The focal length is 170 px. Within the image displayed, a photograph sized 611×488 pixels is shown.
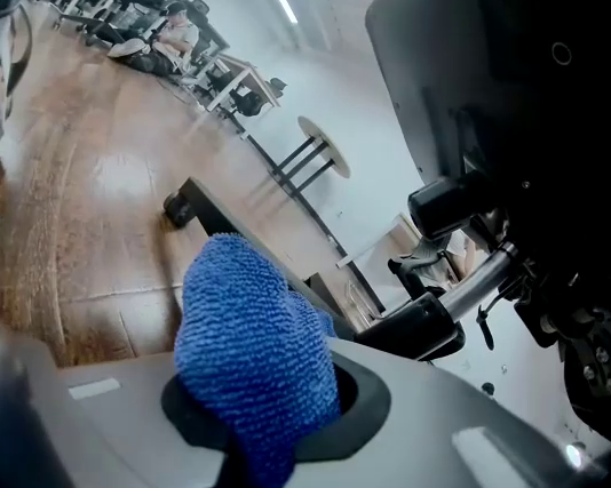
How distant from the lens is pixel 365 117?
2462 mm

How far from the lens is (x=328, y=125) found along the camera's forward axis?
252.4 centimetres

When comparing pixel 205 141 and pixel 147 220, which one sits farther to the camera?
pixel 205 141

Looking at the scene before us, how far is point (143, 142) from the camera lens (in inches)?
12.30

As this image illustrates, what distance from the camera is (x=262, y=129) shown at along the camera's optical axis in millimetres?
2585

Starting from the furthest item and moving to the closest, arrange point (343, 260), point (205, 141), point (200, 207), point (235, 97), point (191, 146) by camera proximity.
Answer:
point (235, 97)
point (343, 260)
point (205, 141)
point (191, 146)
point (200, 207)

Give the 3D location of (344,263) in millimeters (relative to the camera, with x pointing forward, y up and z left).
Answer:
(1696, -190, -390)

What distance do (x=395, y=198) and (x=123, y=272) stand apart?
9.466ft

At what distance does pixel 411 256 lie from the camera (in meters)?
1.150

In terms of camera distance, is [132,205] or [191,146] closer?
[132,205]

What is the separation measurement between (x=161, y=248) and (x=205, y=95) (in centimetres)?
358.4

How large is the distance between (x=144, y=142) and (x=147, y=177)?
0.183 meters

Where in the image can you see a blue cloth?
[256, 349]

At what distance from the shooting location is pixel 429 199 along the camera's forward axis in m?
0.179

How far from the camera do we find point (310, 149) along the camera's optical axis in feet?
7.834

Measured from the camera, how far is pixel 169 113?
23.62 inches

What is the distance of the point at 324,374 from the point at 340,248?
248.6 cm

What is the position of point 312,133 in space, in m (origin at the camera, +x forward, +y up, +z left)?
(2.002, 1.409, -0.124)
